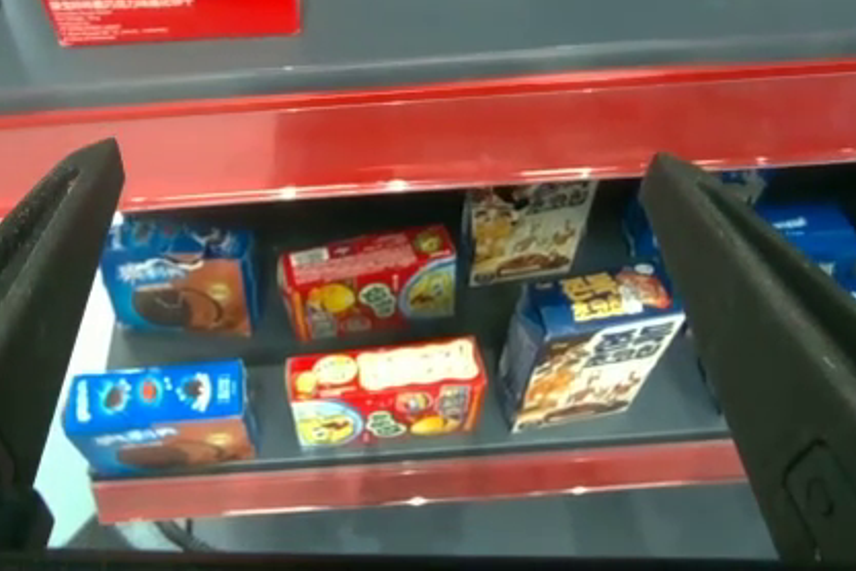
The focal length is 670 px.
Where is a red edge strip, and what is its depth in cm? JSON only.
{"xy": [567, 126], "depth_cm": 24.8}
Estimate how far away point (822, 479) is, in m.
0.08
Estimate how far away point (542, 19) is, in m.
0.26
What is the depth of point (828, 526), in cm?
7.8
